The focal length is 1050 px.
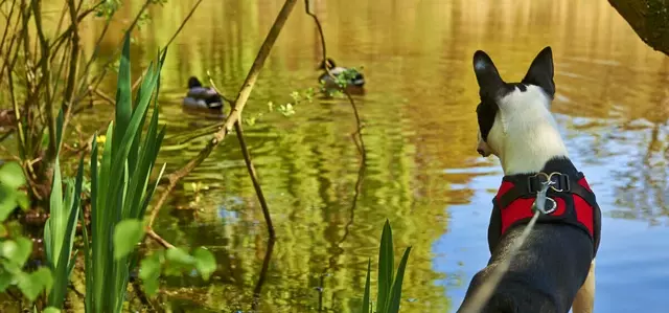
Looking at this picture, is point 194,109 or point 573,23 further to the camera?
point 573,23

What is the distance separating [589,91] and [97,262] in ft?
32.9

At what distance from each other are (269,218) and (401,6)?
1664 cm

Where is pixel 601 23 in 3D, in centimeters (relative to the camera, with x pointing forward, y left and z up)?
(1839, -470, 233)

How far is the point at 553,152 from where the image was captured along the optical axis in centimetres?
365

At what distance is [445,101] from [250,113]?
7.31 ft

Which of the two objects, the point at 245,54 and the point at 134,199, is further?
the point at 245,54

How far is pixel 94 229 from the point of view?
228cm

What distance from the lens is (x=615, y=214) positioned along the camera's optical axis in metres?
6.76

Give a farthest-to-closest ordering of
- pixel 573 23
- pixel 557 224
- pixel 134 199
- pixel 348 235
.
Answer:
pixel 573 23 → pixel 348 235 → pixel 557 224 → pixel 134 199

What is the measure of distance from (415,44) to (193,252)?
14350 millimetres

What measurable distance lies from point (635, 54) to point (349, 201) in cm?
868

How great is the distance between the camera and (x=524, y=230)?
3.35 meters

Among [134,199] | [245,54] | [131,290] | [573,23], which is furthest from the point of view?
[573,23]

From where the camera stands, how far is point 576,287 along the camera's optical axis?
3.31 metres

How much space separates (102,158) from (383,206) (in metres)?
4.80

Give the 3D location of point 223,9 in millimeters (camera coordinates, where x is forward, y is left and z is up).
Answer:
(22312, 2375, 3122)

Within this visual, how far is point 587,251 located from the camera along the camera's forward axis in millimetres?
3395

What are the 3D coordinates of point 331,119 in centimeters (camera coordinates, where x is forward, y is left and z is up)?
(1006, 3, 35)

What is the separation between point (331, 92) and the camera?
641 centimetres

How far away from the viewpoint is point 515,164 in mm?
3684

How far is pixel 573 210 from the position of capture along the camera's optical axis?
3424 millimetres

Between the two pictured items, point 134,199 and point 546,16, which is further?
point 546,16
